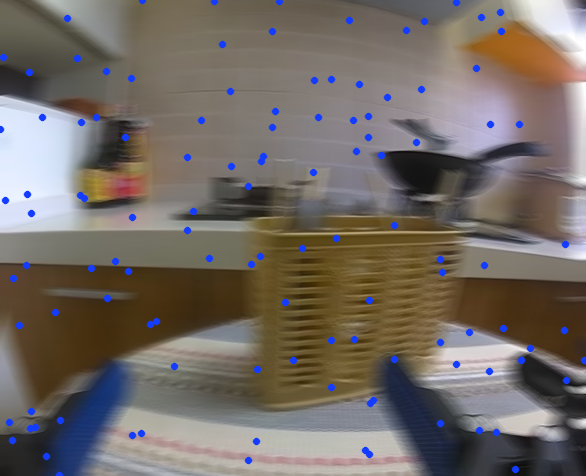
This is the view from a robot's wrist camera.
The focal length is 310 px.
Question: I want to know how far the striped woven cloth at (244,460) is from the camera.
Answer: Roughly 0.175 meters from the viewpoint.

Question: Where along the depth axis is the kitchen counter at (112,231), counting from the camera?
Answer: The depth is 0.363 meters.

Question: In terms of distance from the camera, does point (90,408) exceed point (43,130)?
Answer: No

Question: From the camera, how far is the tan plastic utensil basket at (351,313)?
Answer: That's 0.229 meters.

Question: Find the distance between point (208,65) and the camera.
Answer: Close to 0.885 meters.

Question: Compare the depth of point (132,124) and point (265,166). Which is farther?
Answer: That's point (265,166).

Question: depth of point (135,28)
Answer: Around 0.818 meters.

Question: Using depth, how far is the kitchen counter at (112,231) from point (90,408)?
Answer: Somewhere around 0.349 meters.

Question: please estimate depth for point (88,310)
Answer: Roughly 0.389 meters from the viewpoint.

